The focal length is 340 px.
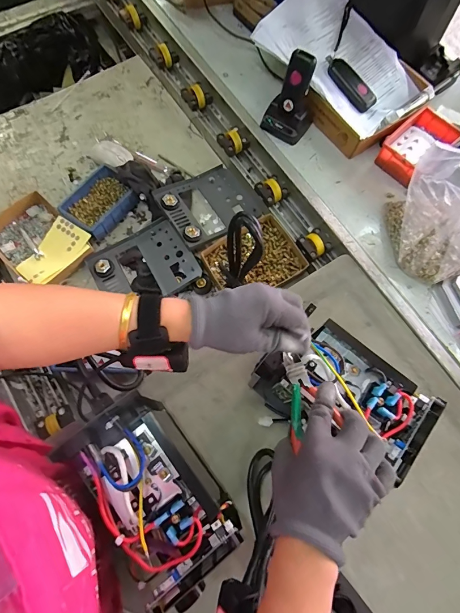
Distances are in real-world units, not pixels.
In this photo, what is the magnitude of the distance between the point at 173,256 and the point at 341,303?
0.329 metres

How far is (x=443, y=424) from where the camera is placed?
1.751 ft

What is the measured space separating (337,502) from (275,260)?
0.461m

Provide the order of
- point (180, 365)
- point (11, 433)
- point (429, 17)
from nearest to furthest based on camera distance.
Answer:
point (180, 365) < point (11, 433) < point (429, 17)

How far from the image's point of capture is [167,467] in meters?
0.377

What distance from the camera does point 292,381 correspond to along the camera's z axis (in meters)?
0.381

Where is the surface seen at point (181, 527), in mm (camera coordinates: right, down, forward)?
(-49, 225, 344)

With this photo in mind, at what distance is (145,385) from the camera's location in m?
0.538

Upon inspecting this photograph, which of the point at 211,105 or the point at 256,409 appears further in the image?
the point at 211,105

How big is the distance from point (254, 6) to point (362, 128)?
0.368m

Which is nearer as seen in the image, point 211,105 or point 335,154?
point 335,154

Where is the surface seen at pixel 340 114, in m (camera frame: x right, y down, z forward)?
(0.216, -0.376, 0.662)

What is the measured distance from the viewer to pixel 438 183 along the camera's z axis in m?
0.564

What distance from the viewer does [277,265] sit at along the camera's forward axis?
0.661 m

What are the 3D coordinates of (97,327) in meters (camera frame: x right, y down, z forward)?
(-0.119, 0.019, 0.303)

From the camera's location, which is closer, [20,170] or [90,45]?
[20,170]

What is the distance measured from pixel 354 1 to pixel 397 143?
0.322m

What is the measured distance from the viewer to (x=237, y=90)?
73.5 centimetres

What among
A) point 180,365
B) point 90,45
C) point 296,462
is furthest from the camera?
point 90,45

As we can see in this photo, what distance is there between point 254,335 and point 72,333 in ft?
0.538

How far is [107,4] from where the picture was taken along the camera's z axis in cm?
83.5

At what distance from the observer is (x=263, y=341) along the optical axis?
32.7cm

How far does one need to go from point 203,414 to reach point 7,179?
0.648 metres
